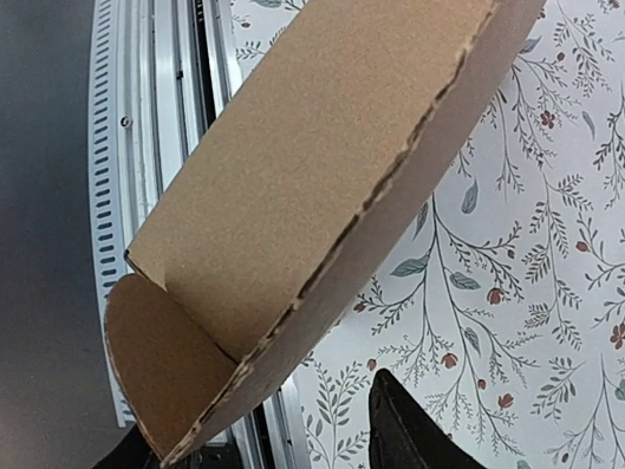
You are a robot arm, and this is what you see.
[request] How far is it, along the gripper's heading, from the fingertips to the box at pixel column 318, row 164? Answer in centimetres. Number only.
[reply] 4.6
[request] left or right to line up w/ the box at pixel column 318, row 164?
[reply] right
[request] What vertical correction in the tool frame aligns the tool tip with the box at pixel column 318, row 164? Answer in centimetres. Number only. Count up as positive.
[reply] +4.3
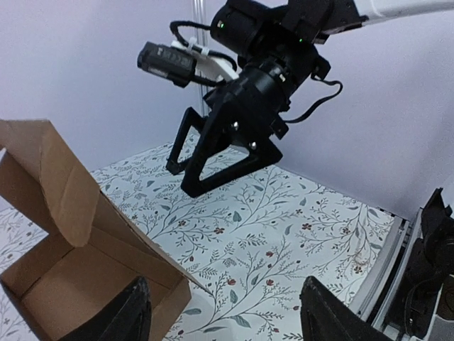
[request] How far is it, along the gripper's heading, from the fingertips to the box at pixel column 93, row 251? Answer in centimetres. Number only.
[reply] 21.0
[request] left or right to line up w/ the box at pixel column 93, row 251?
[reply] left
